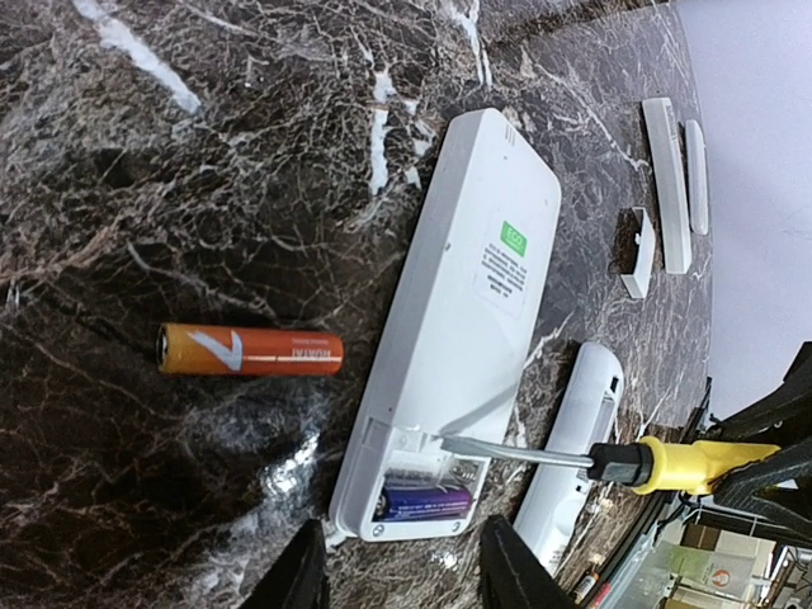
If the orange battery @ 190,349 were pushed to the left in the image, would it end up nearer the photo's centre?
No.

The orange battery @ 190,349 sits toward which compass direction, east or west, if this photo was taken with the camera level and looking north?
West.

